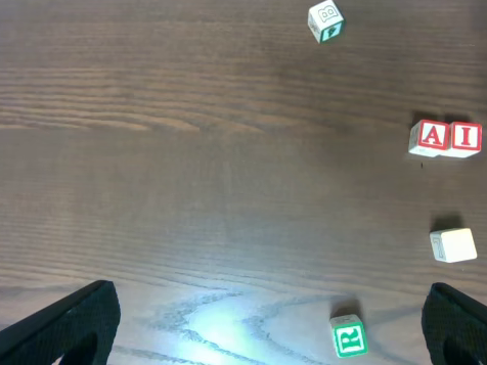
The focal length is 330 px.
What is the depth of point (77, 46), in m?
0.421
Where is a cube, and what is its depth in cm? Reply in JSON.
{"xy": [350, 338], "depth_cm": 31.7}
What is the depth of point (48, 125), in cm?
40.6
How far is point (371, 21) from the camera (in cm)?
40.1
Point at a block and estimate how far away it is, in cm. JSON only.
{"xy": [452, 241], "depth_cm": 32.8}
